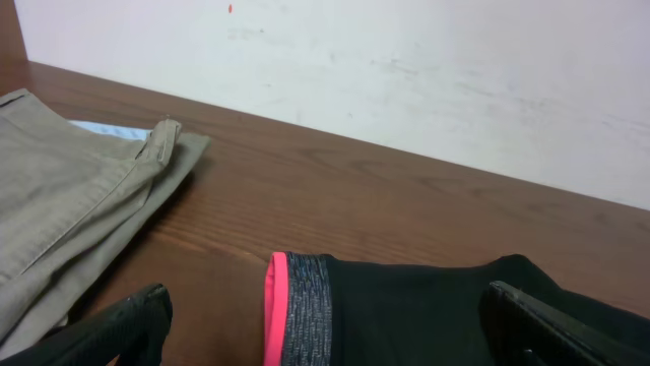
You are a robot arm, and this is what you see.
Input: to get to the black fabric at (404, 306), which way does the gripper go and how far on each axis
Answer in cm. Digits only. Positive means right and down and forward.
Output: (+7.2, +16.6, +15.5)
